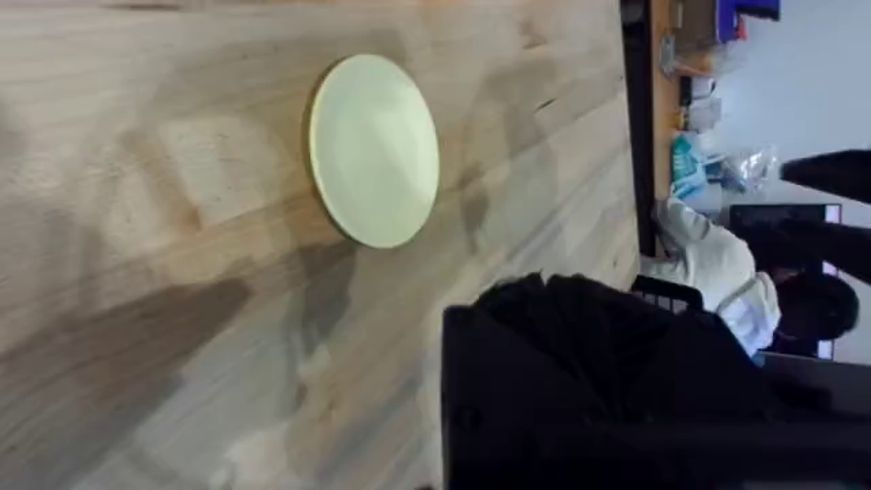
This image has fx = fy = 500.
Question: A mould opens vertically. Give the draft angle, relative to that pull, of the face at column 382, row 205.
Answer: Approx. 87 deg

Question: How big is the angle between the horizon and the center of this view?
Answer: Approx. 35 deg

